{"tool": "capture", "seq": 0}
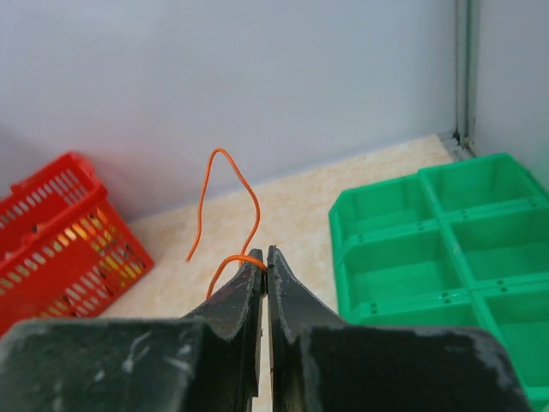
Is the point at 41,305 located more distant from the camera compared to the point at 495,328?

yes

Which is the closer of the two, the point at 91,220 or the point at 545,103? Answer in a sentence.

Of the point at 545,103 and the point at 91,220, the one nearer the lens is the point at 545,103.

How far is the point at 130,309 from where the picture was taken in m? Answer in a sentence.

Seen from the camera, the point at 130,309 lies at a depth of 0.709 m.

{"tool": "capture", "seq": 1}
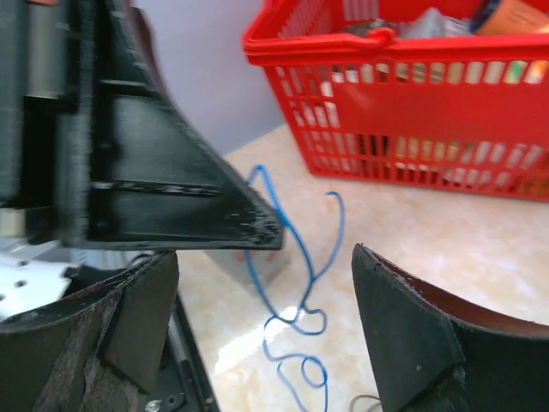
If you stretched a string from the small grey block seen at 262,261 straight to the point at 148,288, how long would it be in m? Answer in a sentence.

The straight-line distance between the small grey block seen at 262,261 and the point at 148,288 is 0.333 m.

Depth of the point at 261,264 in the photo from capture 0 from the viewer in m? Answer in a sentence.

The point at 261,264 in the photo from capture 0 has a depth from the camera of 0.119 m.

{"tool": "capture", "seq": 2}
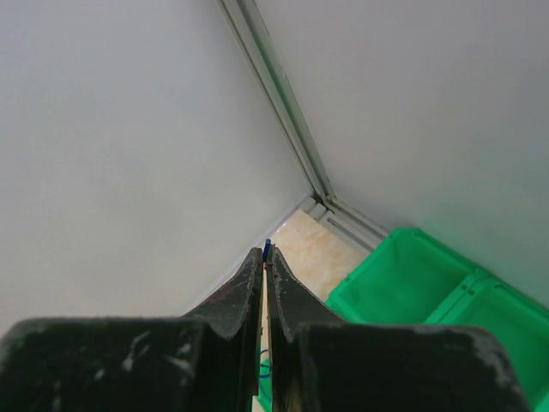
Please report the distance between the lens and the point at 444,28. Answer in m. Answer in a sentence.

The range from the camera to the point at 444,28 is 0.249 m.

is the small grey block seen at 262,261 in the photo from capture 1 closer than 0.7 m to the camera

yes

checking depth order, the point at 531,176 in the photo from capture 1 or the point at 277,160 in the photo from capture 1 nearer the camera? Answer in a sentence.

In the comparison between the point at 531,176 in the photo from capture 1 and the point at 277,160 in the photo from capture 1, the closer to the camera is the point at 531,176 in the photo from capture 1.

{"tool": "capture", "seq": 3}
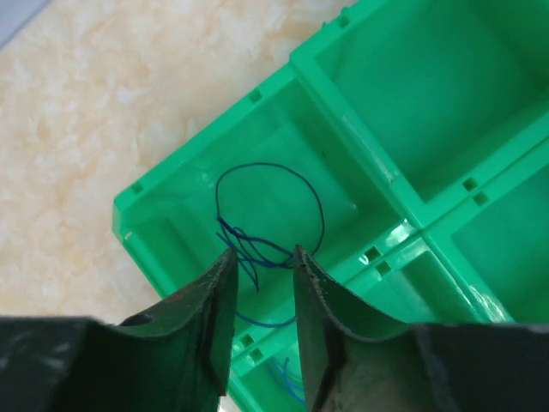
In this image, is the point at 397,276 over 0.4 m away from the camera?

no

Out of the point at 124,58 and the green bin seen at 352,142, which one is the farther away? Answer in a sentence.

From the camera's viewpoint, the farther of the point at 124,58 and the green bin seen at 352,142 is the point at 124,58.

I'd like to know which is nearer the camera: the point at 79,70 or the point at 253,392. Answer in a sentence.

When the point at 79,70 and the point at 253,392 are compared by distance to the camera, the closer is the point at 253,392.

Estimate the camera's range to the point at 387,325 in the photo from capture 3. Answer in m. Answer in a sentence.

The point at 387,325 in the photo from capture 3 has a depth from the camera of 0.069 m.

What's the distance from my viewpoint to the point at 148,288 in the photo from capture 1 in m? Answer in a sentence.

The estimated depth of the point at 148,288 in the photo from capture 1 from the camera is 0.105 m.

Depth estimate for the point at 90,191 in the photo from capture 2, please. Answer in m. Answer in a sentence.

Relative to the camera, the point at 90,191 in the photo from capture 2 sits at a depth of 0.417 m.

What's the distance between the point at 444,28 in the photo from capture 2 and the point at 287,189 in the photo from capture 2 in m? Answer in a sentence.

In the real scene, the point at 444,28 in the photo from capture 2 and the point at 287,189 in the photo from capture 2 are separated by 0.420 m, point to point.

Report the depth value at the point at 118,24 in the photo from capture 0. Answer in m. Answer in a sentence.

The camera is separated from the point at 118,24 in the photo from capture 0 by 0.629 m.

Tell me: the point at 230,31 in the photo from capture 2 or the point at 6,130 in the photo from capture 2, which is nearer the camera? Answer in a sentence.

The nearer to the camera, of the point at 230,31 in the photo from capture 2 and the point at 6,130 in the photo from capture 2, is the point at 6,130 in the photo from capture 2.

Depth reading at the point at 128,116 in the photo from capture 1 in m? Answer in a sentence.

Measured from the camera, the point at 128,116 in the photo from capture 1 is 0.127 m away.

